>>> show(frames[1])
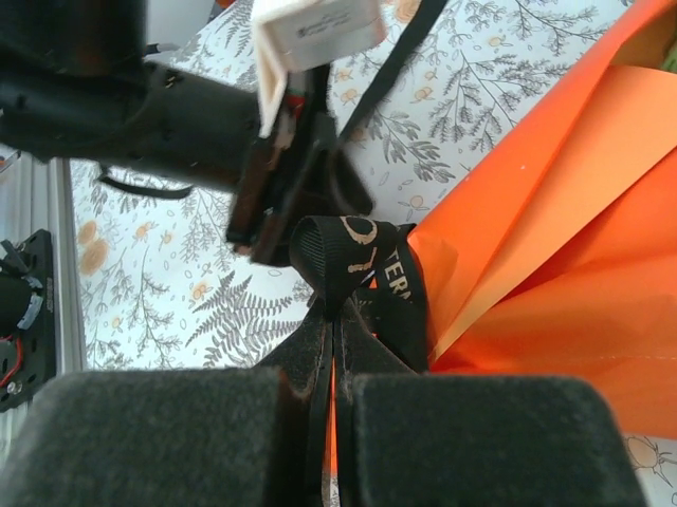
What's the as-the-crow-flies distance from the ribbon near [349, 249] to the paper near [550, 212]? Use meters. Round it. 0.12 m
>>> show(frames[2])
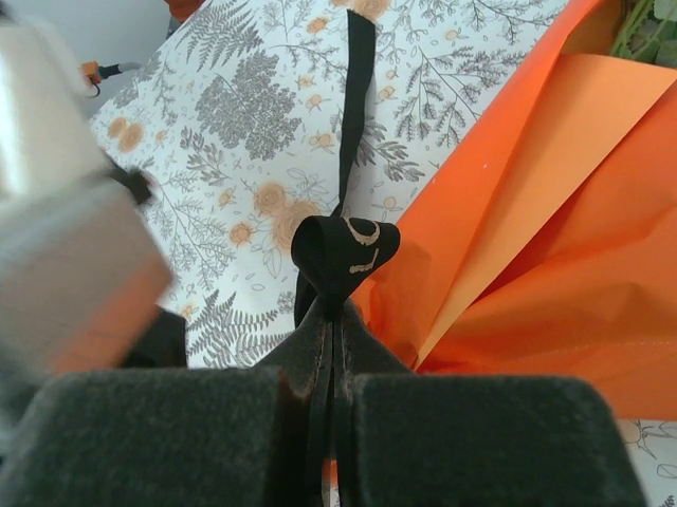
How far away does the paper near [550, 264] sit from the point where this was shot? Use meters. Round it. 0.18 m
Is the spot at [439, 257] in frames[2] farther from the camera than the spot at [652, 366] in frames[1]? yes
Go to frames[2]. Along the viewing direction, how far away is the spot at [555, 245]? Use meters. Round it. 0.19 m
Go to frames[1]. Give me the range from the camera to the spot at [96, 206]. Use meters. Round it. 0.47 m
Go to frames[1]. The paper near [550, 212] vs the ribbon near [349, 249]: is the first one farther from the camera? yes
